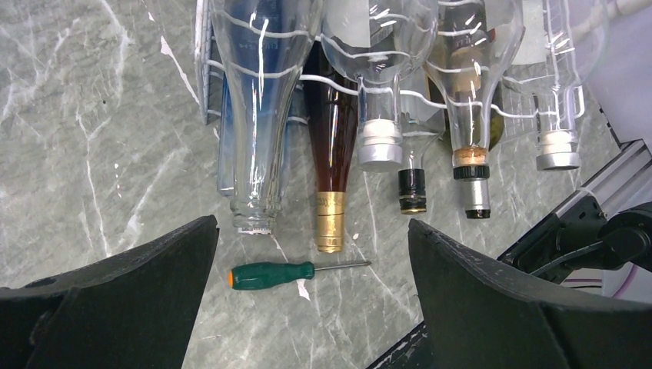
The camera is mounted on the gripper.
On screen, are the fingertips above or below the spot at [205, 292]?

Above.

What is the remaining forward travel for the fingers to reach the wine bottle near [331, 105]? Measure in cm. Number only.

20.1

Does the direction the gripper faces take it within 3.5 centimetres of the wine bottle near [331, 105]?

No.

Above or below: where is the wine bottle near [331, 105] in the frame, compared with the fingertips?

Above.

